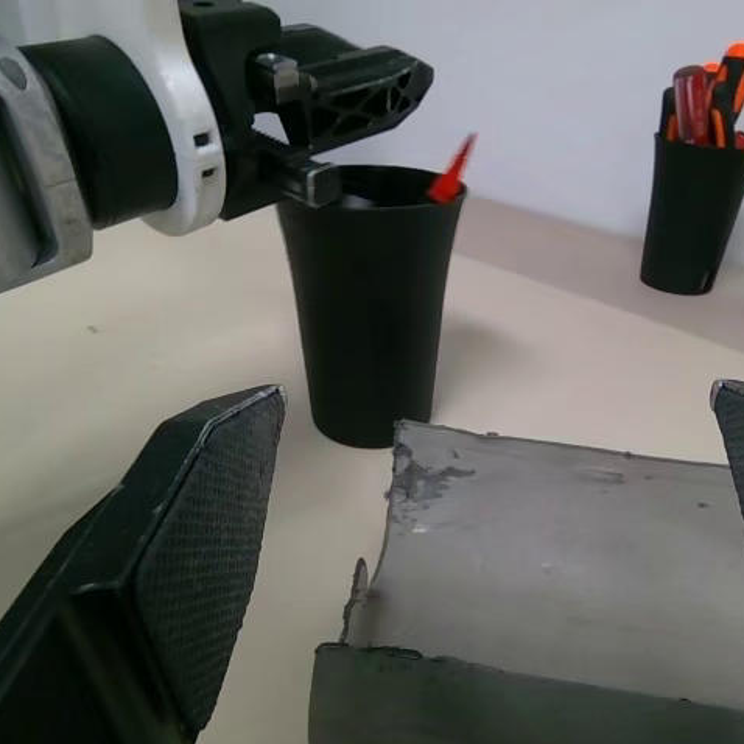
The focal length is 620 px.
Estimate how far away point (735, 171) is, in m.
0.44
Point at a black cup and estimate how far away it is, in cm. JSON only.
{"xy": [366, 294], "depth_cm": 23.2}
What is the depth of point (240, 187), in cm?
18.1
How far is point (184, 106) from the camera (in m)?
0.15
